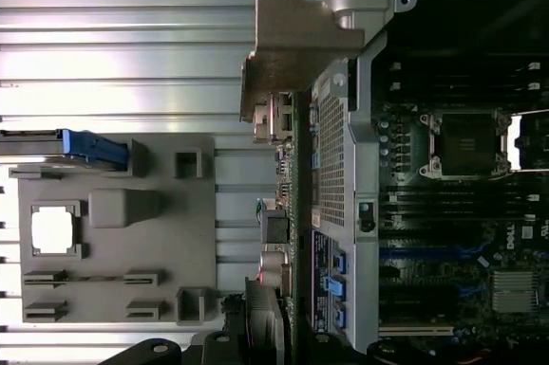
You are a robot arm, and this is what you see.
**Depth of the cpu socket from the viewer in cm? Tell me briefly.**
Relative to the camera, the cpu socket sits at a depth of 39.6 cm.

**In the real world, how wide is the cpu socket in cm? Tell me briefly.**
To fit around the cpu socket, the fingers should spread 8.3 cm.

